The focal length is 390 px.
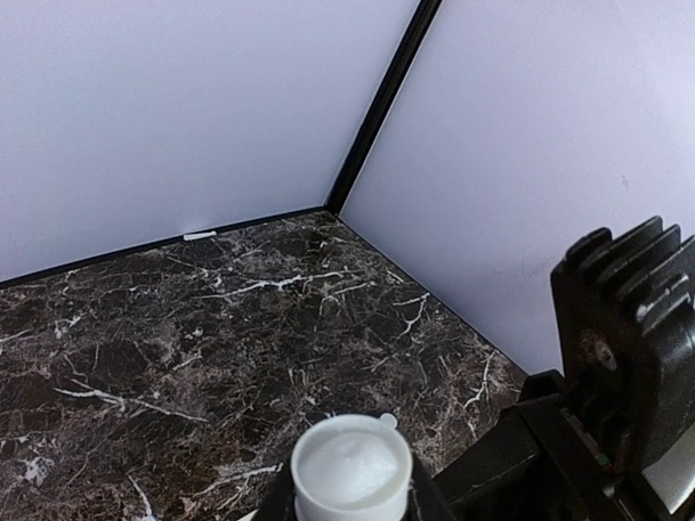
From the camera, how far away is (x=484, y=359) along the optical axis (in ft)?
2.172

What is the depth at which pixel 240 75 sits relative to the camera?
0.516 meters

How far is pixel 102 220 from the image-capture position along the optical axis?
480 mm

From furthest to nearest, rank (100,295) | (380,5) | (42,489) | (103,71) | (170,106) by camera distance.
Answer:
1. (380,5)
2. (170,106)
3. (100,295)
4. (103,71)
5. (42,489)

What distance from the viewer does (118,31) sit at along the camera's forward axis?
337mm

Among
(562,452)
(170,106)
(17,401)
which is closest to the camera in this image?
(562,452)

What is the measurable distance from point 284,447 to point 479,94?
27.13 inches

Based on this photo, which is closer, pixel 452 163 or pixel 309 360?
pixel 309 360

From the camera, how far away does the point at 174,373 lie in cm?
40.2

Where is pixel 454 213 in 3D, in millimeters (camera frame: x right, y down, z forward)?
(220, -96, 781)

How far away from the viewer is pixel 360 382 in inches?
20.04

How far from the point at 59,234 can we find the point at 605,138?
2.868 feet

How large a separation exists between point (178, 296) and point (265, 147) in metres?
0.308

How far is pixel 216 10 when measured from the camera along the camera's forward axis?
0.414 metres

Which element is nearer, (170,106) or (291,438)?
(291,438)

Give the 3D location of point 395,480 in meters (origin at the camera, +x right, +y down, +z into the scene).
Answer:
(0.009, 0.039, 0.063)

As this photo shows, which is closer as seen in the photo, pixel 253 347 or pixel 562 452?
pixel 562 452

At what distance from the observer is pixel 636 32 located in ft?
1.563

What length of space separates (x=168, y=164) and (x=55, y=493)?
1.468 feet

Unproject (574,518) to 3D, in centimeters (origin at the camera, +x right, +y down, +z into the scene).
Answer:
(7.0, 7.9, 8.8)

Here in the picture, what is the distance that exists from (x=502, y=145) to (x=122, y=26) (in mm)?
653

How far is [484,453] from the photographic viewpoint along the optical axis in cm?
11.3

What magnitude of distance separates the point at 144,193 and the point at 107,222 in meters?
0.070
